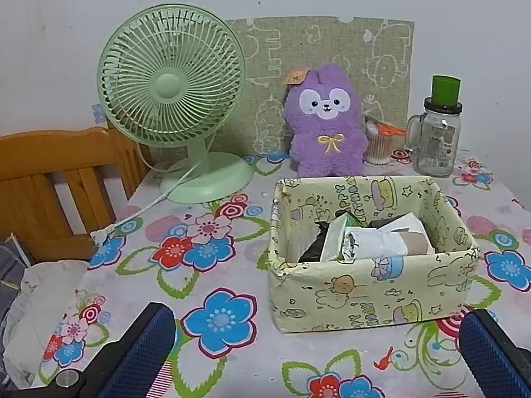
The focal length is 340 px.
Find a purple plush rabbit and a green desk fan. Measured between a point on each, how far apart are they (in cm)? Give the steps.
Purple plush rabbit: pixel (324, 122), depth: about 57.7 cm
Green desk fan: pixel (175, 100), depth: about 42.0 cm
Offset across the image: about 20.5 cm
Depth offset = 57.7 - 42.0 = 15.7 cm
Total distance = sqrt(offset across the image^2 + depth offset^2) = sqrt(20.5^2 + 15.7^2) = 25.8 cm
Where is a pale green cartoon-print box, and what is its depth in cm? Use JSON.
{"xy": [369, 294], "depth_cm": 30.1}
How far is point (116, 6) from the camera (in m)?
0.511
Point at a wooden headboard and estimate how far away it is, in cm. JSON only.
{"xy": [27, 186], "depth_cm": 64.8}
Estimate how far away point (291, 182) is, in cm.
40.5
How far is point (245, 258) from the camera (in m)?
0.437
